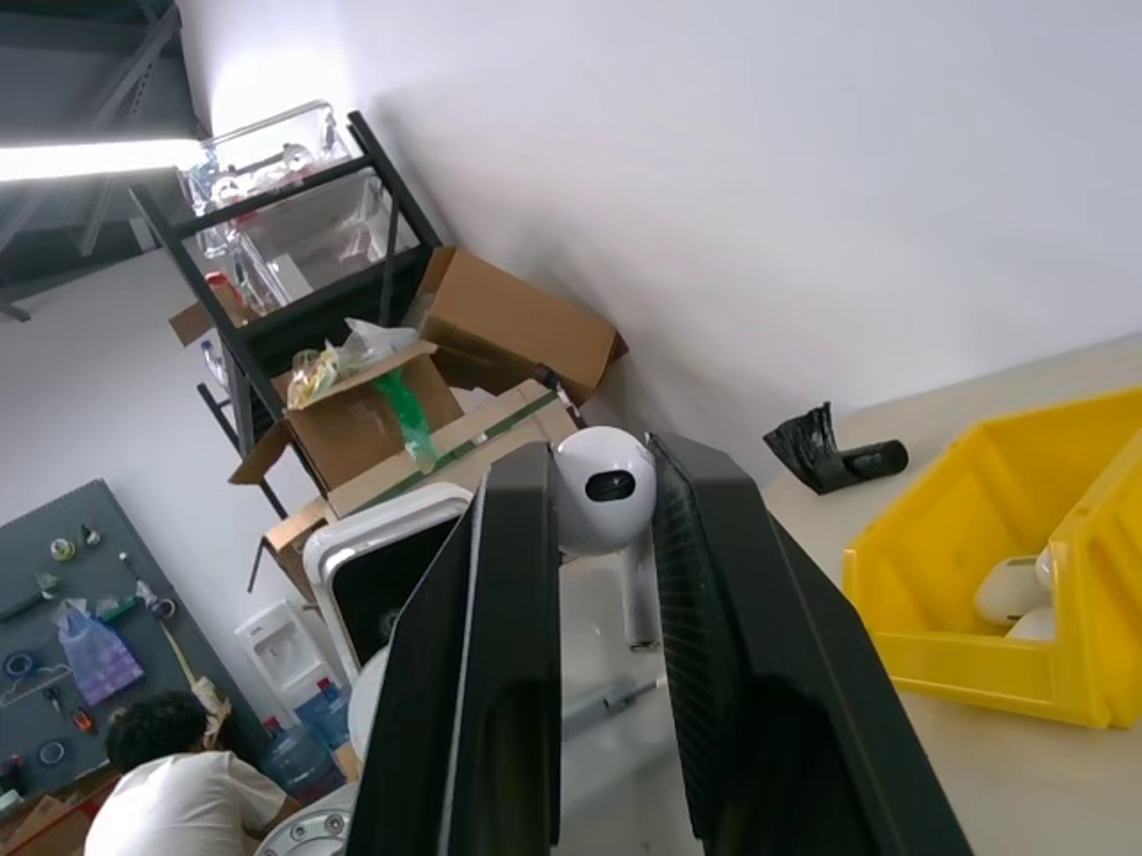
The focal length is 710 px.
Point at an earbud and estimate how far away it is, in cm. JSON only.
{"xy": [600, 491], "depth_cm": 9.6}
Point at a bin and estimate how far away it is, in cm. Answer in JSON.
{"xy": [946, 571], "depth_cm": 40.0}
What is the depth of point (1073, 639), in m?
0.275
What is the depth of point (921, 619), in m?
0.380
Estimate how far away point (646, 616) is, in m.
0.102
